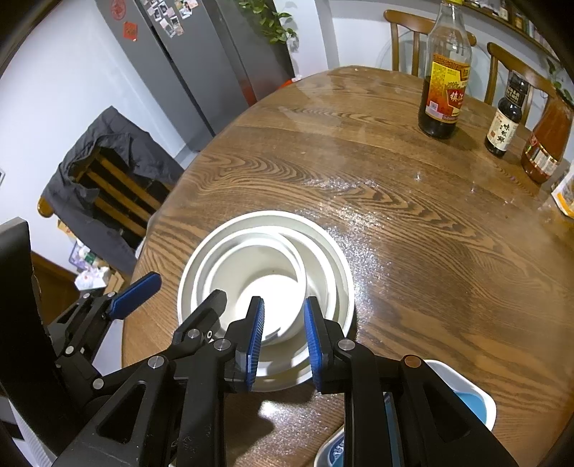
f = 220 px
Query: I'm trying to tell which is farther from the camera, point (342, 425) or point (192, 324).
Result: Point (342, 425) is more distant.
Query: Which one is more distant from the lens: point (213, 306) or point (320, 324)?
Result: Farther: point (213, 306)
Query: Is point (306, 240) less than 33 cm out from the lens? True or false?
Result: True.
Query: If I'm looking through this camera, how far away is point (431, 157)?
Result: 23.3 cm, roughly.
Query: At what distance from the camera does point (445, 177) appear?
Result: Point (445, 177) sits about 21.7 cm away.
